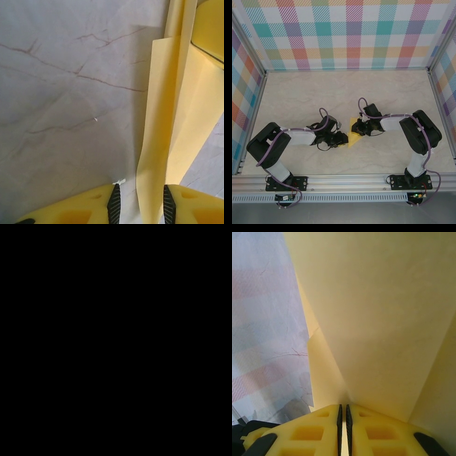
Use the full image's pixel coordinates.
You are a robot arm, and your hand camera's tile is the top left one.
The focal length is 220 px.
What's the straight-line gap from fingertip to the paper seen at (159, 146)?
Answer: Distance is 23 mm.
